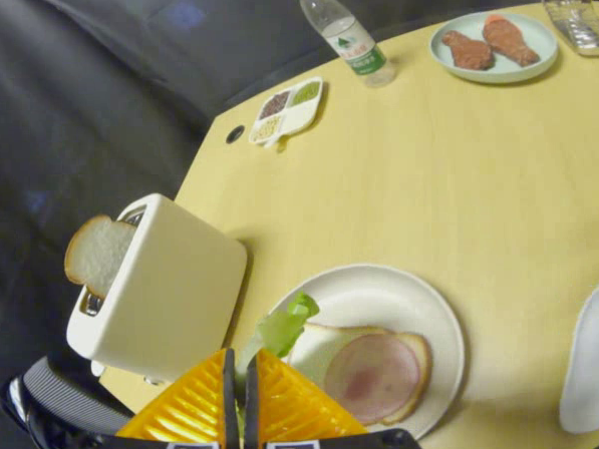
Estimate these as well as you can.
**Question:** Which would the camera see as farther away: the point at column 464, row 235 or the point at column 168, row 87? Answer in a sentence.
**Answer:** That's the point at column 168, row 87.

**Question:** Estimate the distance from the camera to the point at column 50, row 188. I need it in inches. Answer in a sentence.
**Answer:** Its depth is about 27.4 inches.

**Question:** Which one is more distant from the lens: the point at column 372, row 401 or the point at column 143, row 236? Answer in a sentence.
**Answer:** It would be the point at column 143, row 236.

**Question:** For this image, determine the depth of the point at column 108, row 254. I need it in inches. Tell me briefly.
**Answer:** Looks like 12.0 inches.

